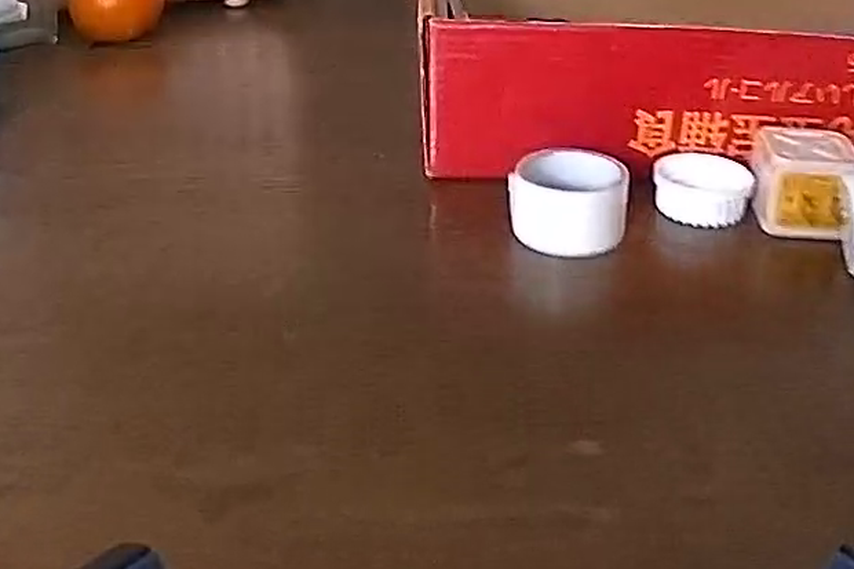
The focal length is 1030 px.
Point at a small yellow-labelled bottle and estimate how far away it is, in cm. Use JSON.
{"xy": [803, 197], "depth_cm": 38.8}
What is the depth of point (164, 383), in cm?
29.9
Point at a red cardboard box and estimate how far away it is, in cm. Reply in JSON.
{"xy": [726, 95], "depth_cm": 42.0}
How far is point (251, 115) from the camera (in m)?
0.505
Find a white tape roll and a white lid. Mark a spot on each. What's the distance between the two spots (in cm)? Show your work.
White tape roll: at (568, 201), depth ~ 36.8 cm
White lid: at (704, 190), depth ~ 40.2 cm
Offset across the image ~ 5.7 cm
Depth offset = 40.2 - 36.8 = 3.4 cm
Straight-line distance = sqrt(offset across the image**2 + depth offset**2) = sqrt(5.7**2 + 3.4**2) = 6.6 cm
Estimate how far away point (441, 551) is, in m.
0.241
